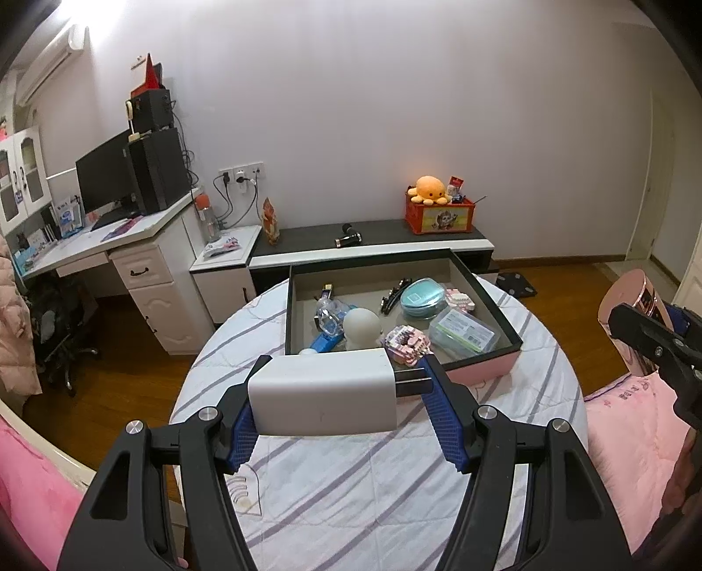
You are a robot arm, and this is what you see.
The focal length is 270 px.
estimated 3D distance, point (455, 448) to point (349, 86) (m): 1.386
depth order point (560, 381) vs point (223, 245) - farther: point (223, 245)
depth gap point (547, 376) vs point (455, 448) (m): 0.210
depth to point (130, 291) (m): 0.964
spatial distance point (547, 376) to point (403, 79) (m): 1.350
sensor-to-point (403, 79) distance (m): 1.003
point (349, 86) depth estimate (m): 1.022
est. distance point (223, 245) to point (560, 381) (m): 1.349
